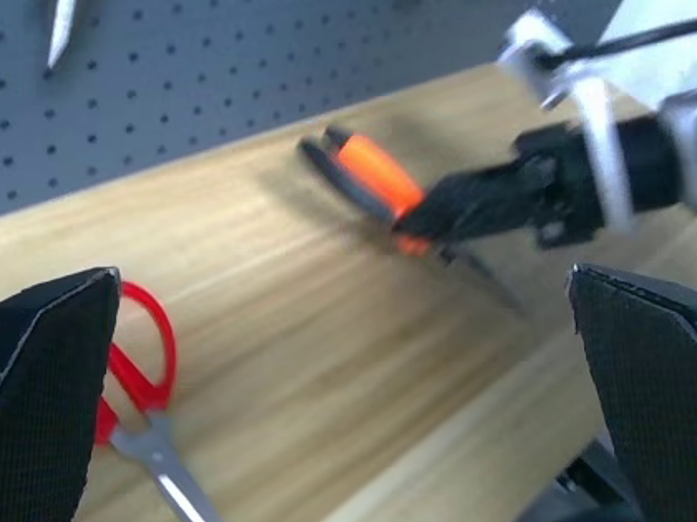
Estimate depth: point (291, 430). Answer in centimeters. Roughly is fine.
32 centimeters.
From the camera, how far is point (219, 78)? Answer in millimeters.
399 millimeters.
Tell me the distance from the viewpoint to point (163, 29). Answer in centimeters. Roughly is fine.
34 centimeters.
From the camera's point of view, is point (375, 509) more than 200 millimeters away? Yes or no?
Yes.
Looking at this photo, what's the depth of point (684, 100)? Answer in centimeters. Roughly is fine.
31 centimeters.
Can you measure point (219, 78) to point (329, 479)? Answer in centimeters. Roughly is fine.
25 centimeters.
